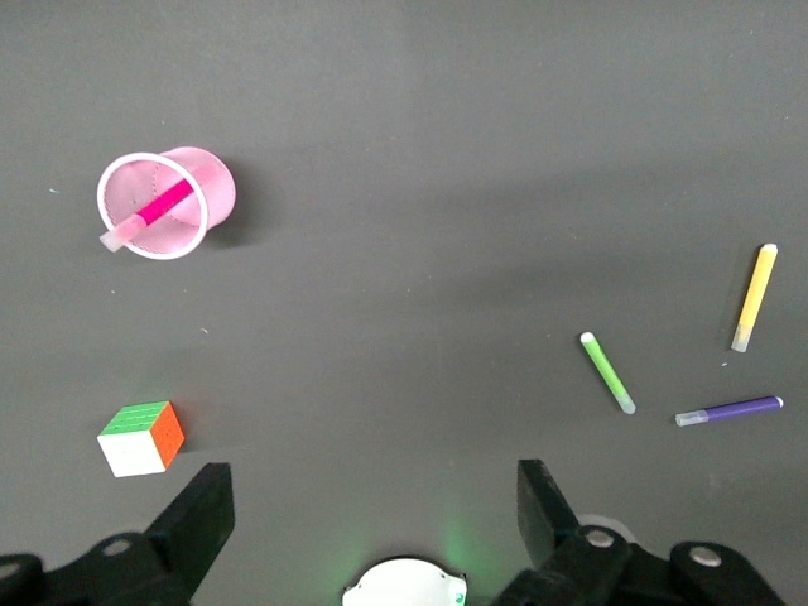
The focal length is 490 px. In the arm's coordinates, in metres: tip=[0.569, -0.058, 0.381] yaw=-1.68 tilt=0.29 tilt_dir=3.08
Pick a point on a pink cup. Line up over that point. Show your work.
Pink cup: pixel (135, 177)
Spot straight below the gripper: (391, 234)
Gap right in the image ≈ -0.231 m
Gap up in the image ≈ 0.072 m
Image right, in the arm's axes = (cos(yaw), sin(yaw)) = (cos(-1.68), sin(-1.68)) = (-0.109, -0.994)
Image up, in the arm's axes = (-sin(yaw), cos(yaw)) = (0.994, -0.109)
Move = gap right * image right + gap up * image up = -0.231 * (-0.109, -0.994) + 0.072 * (0.994, -0.109) = (0.097, 0.222) m
Target = tip + move = (0.569, -0.058) + (0.097, 0.222) = (0.666, 0.164) m
Length of the move = sqrt(0.097^2 + 0.222^2) = 0.242 m
Already lined up (within 0.02 m)? 0.242 >= 0.02, so no
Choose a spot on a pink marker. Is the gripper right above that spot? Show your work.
Pink marker: pixel (116, 239)
Spot straight below the gripper: (391, 234)
Gap right in the image ≈ -0.227 m
Gap up in the image ≈ 0.028 m
Image right, in the arm's axes = (cos(yaw), sin(yaw)) = (cos(-1.68), sin(-1.68)) = (-0.109, -0.994)
Image up, in the arm's axes = (-sin(yaw), cos(yaw)) = (0.994, -0.109)
Move = gap right * image right + gap up * image up = -0.227 * (-0.109, -0.994) + 0.028 * (0.994, -0.109) = (0.053, 0.223) m
Target = tip + move = (0.569, -0.058) + (0.053, 0.223) = (0.622, 0.165) m
Length of the move = sqrt(0.053^2 + 0.223^2) = 0.229 m
Lined up (within 0.02 m)? 0.229 >= 0.02, so no
